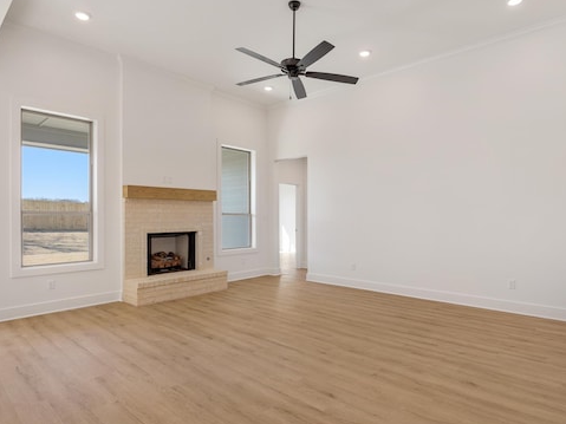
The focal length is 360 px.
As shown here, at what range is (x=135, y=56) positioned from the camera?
5.44 meters

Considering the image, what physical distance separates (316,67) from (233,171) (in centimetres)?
270

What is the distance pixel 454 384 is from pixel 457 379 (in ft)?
0.31

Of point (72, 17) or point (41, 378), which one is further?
point (72, 17)

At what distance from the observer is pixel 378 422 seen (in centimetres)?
212

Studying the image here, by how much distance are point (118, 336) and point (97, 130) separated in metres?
3.02

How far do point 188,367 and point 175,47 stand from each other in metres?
4.24

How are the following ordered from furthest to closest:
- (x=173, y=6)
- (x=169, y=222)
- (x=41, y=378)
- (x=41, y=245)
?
(x=169, y=222) > (x=41, y=245) > (x=173, y=6) > (x=41, y=378)

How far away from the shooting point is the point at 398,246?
5634 mm

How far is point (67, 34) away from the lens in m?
4.86

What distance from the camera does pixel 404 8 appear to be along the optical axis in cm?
406

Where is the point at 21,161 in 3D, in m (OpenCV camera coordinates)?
(-3.31, -0.64, 4.73)

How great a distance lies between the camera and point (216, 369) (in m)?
2.94

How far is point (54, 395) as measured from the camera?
2.56m

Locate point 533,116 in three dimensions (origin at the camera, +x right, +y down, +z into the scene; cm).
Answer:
(312, -119, 436)

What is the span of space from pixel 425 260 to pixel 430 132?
1.91m

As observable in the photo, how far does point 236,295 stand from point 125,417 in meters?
3.45

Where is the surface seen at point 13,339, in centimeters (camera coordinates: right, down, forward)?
(-275, 131, 377)

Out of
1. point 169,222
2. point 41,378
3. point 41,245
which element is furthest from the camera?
point 169,222

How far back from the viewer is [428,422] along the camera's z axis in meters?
2.11

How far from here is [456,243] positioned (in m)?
5.01

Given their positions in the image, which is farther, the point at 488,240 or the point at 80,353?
the point at 488,240
